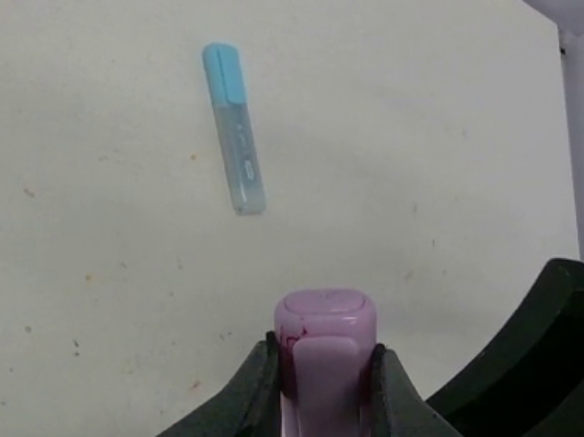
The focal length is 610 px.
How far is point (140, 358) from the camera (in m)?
0.37
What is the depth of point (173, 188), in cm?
39.4
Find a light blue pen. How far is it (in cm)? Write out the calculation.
Position in the image: (223, 67)
Endpoints: (218, 44), (252, 213)
Size in pixels = √((252 − 218)² + (213 − 44)²) = 172 px
True size ≈ 11.7 cm
Depth = focal length × true size ÷ size in pixels = 610 × 11.7 ÷ 172 = 41.5 cm
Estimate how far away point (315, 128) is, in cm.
48.1
